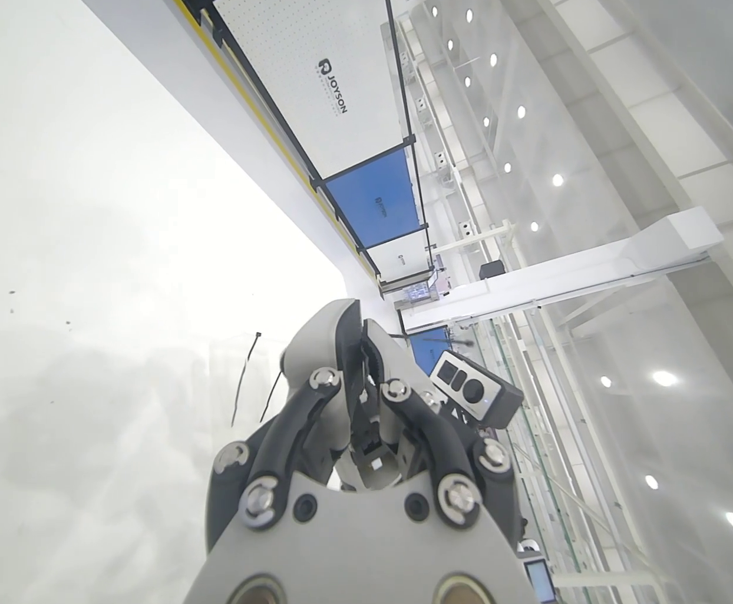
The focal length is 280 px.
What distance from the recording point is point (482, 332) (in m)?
5.446

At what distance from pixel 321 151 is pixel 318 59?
572mm

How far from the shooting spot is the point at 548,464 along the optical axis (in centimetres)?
458.5

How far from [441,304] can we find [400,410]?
4.158 meters

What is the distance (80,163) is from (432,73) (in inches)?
288.40

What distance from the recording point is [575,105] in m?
3.465

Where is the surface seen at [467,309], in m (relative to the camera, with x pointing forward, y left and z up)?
(3.871, -1.469, -0.124)

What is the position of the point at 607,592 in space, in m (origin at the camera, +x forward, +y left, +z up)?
(3.463, -3.616, -4.339)

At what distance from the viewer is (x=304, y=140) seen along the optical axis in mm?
2080

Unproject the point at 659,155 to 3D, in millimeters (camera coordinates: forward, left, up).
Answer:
(2533, -2755, 1382)

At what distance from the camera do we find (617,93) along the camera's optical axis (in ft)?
9.244

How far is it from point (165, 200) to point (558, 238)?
5.073 meters

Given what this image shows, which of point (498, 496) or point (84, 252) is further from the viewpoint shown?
point (84, 252)

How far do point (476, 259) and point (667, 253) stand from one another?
2.768 meters

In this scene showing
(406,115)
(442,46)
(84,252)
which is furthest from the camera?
(442,46)

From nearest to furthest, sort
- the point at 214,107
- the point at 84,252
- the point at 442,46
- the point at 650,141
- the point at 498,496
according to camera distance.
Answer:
the point at 498,496
the point at 84,252
the point at 214,107
the point at 650,141
the point at 442,46

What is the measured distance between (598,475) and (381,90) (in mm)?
5803

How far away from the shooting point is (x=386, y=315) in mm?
3931

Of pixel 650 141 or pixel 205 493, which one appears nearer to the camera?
pixel 205 493

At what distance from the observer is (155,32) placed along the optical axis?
1156 millimetres

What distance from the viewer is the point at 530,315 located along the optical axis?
5016 mm

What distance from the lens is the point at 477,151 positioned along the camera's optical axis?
539.0cm
